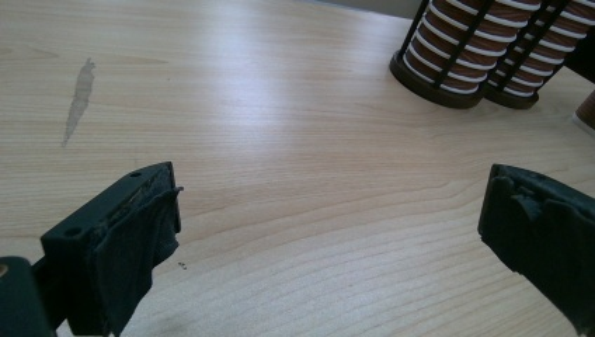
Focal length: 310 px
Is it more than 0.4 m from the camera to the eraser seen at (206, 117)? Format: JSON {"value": null}
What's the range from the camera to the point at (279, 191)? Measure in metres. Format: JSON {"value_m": 0.180}
